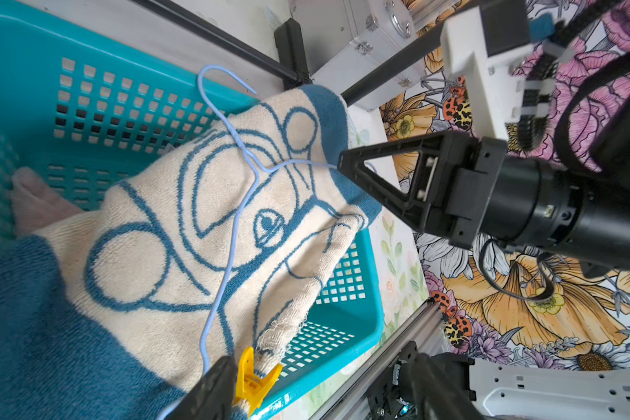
Q: Looking at the image, are the gripper's fingertips to the left or to the right of the yellow clothespin at (252, 381)?
1) left
2) right
A: 2
Q: Please say whether the yellow clothespin at (252, 381) appears left or right of the teal basket at (40, 35) in the photo.
1) left
2) right
A: 2
Q: Quick check: if the gripper pushes 11 inches straight ahead, do the fingertips stop short of the teal basket at (40, 35)?
1) Yes
2) No
A: 2
